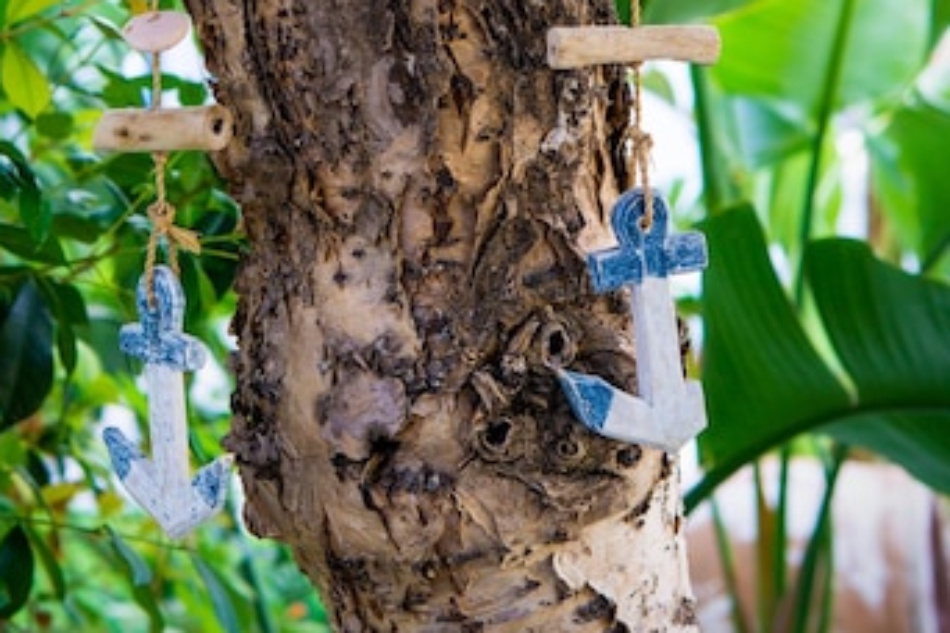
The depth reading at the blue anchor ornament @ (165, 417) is 42.6 inches.
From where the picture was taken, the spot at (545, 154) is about 42.2 inches away.
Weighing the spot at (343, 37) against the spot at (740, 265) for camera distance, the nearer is the spot at (343, 37).
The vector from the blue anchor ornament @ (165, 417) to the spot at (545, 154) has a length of 6.8 inches.
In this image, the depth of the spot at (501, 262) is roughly 41.7 inches.
